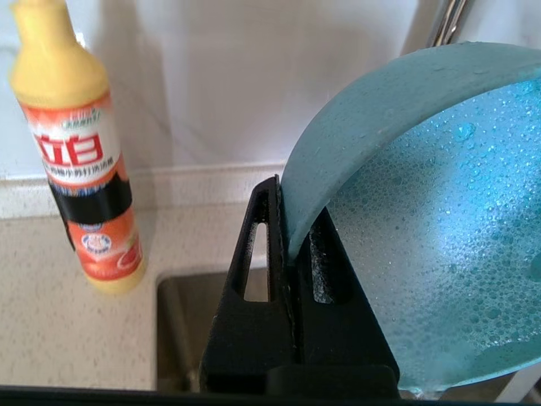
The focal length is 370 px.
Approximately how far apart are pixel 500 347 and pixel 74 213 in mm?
291

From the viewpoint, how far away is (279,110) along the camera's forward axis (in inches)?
17.17

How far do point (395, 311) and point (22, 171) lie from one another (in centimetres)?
43.0

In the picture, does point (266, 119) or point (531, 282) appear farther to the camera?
point (266, 119)

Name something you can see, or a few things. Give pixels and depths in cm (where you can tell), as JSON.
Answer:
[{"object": "small teal-blue bowl", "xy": [447, 225], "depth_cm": 18.0}, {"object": "detergent bottle", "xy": [75, 153]}]

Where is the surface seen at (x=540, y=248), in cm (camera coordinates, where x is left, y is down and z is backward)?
(-12.0, 2.0, -17.1)

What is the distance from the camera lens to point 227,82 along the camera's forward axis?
0.404 meters

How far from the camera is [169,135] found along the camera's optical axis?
424 mm

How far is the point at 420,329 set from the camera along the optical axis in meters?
0.177

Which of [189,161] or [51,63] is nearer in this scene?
[51,63]

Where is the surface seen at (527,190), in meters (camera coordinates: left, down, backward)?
(-0.112, -0.005, -0.167)

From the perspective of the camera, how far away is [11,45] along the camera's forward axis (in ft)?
1.119

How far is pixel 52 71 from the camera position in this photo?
0.226 metres

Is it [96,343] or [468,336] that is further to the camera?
[96,343]

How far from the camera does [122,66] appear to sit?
1.215 feet

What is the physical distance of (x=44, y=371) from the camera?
28.1 cm

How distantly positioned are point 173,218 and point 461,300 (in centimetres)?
32.7

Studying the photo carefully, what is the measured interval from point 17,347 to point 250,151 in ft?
1.023
